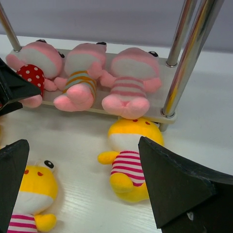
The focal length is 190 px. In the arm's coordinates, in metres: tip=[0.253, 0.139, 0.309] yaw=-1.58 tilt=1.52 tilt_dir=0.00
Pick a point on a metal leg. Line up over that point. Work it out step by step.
Metal leg: at (186, 54)
Spot straight below the gripper: (106, 214)
Gap right in the image ≈ 0.142 m
Gap up in the image ≈ 0.170 m
Image right, in the arm's axes = (cos(yaw), sin(yaw)) = (cos(-1.58), sin(-1.58)) = (-0.009, -1.000)
Image up, in the arm's axes = (-sin(yaw), cos(yaw)) = (1.000, -0.009)
Move = gap right · image right + gap up · image up = 0.142 · (-0.009, -1.000) + 0.170 · (1.000, -0.009) = (0.169, -0.144) m
New position = tip + move = (0.253, 0.139) + (0.169, -0.144) = (0.422, -0.005) m
Length of the move = √(0.169² + (-0.144)²) = 0.222 m
Lined up already (within 0.02 m)? 0.222 ≥ 0.02, so no
